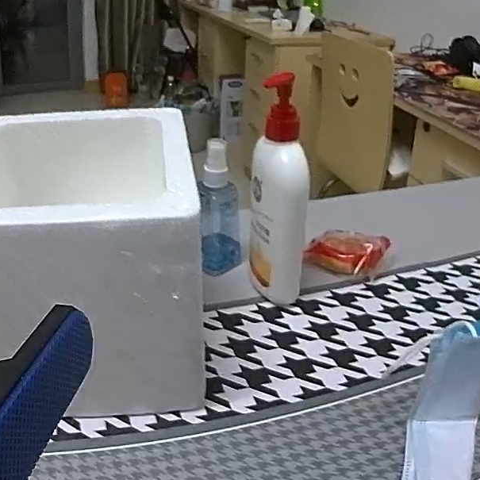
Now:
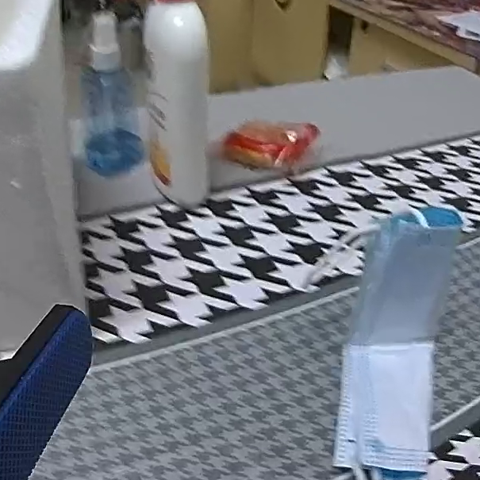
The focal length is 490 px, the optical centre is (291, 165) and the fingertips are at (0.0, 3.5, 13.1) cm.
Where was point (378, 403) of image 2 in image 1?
[432, 463]
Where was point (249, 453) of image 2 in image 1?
out of view
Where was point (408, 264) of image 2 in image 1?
[461, 363]
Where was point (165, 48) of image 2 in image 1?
[273, 179]
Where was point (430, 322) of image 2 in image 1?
[475, 405]
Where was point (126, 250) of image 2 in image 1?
[232, 339]
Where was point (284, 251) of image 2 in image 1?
[361, 345]
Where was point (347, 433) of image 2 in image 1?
out of view
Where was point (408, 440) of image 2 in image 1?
out of view
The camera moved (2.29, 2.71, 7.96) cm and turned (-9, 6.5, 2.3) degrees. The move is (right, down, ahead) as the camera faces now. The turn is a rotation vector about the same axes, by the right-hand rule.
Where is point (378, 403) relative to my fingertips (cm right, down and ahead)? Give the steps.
Match in image 1: (432, 463)
Lens distortion: too large to triangulate
Estimated depth: about 21.1 cm
Right of the camera: about 4.1 cm
Down from the camera: about 11.3 cm
Offset = (right, down, depth) - fingertips = (4.1, 11.3, 21.1) - (0.0, 3.5, 13.1) = (4.1, 7.8, 8.0) cm
Between the fingers? no
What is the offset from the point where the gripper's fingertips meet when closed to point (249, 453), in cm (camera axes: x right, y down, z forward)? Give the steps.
Match in image 1: out of view, so can't triangulate
Estimated depth: about 19.8 cm
Right of the camera: about -2.0 cm
Down from the camera: about 13.3 cm
Offset = (right, down, depth) - fingertips = (-2.0, 13.3, 19.8) - (0.0, 3.5, 13.1) = (-2.0, 9.8, 6.7) cm
Between the fingers? no
